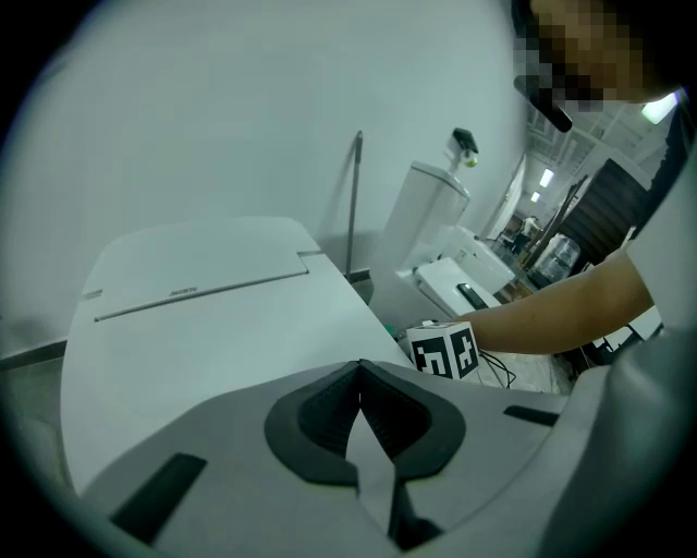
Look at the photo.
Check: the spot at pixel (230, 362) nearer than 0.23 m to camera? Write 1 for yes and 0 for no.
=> 1
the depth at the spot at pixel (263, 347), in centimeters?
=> Approximately 14.7 cm.
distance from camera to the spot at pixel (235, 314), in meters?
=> Approximately 0.159 m.
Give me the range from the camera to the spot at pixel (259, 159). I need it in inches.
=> Approximately 14.7 in.
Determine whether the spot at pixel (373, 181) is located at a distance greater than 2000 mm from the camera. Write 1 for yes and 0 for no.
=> 0
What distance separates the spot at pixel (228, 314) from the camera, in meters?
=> Approximately 0.155 m.
